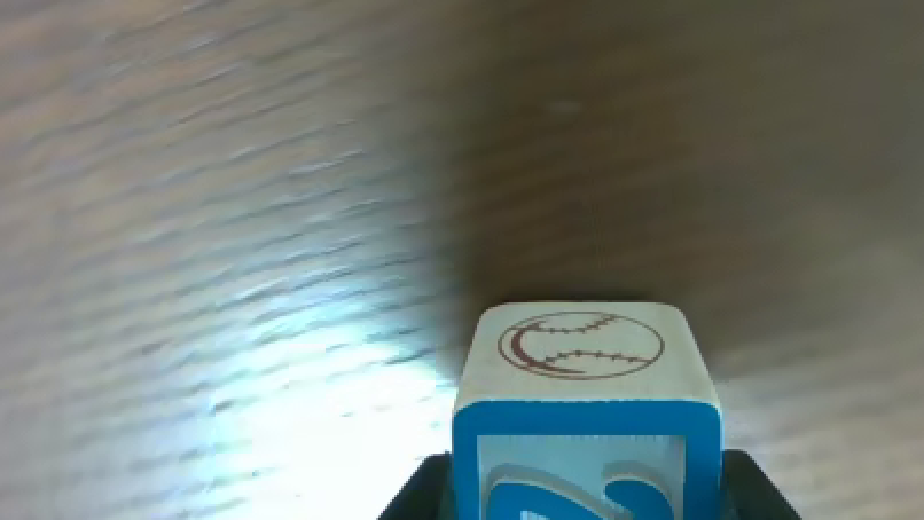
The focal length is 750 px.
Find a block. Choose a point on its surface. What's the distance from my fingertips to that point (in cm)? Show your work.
Where the fingertips would meet: at (574, 512), depth ≈ 9.5 cm
Block: at (585, 429), depth ≈ 7.7 cm
Ahead = object depth - fingertip depth = 7.7 - 9.5 = -1.8 cm
Right of the fingertips ≈ 0.1 cm
Down from the fingertips ≈ -1.5 cm
Distance = √(ahead² + right² + down²) = √((-1.8)² + 0.1² + (-1.5)²) = 2.3 cm
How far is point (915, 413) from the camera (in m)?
0.12
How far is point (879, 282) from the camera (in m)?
0.11
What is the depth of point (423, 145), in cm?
10.5
